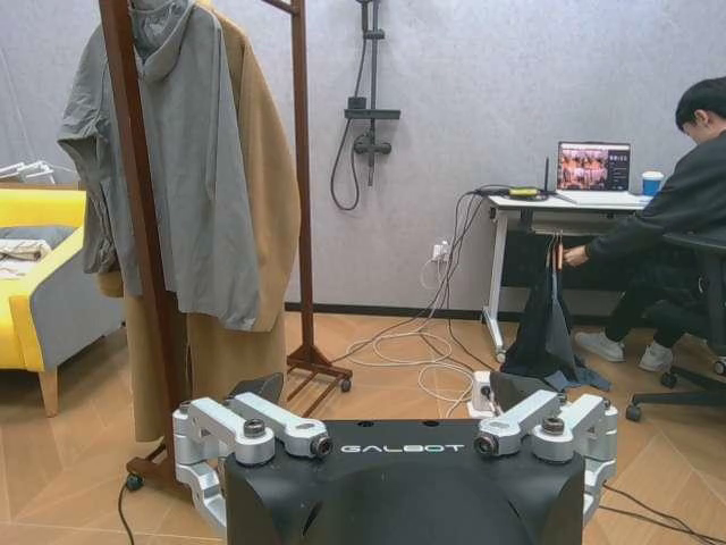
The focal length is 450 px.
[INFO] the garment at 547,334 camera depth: 6 ft.
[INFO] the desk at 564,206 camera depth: 6 ft.
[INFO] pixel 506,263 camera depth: 7 ft.
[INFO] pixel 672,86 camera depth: 7 ft.
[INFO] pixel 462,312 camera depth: 8 ft.
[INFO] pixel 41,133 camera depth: 8 ft.
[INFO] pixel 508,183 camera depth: 8 ft.
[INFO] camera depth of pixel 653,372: 7 ft.
